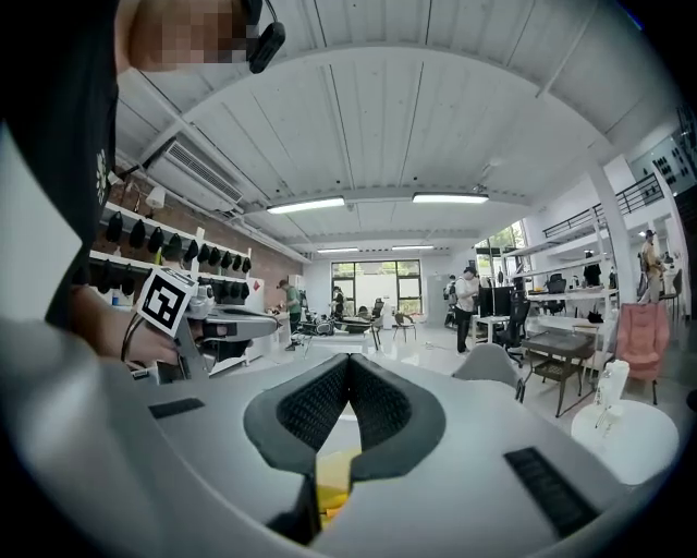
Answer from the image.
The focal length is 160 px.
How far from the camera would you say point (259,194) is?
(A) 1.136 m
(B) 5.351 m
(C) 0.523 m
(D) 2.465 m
(D)
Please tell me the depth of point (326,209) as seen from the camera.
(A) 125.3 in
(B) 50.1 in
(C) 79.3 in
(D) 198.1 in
(A)
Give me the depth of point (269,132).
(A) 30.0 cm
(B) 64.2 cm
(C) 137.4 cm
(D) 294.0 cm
(C)
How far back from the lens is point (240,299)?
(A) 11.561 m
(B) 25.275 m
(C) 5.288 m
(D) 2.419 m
(D)
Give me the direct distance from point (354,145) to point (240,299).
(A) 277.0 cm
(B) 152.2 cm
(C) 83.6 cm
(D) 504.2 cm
(A)
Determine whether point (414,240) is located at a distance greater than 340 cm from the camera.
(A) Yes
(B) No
(A)
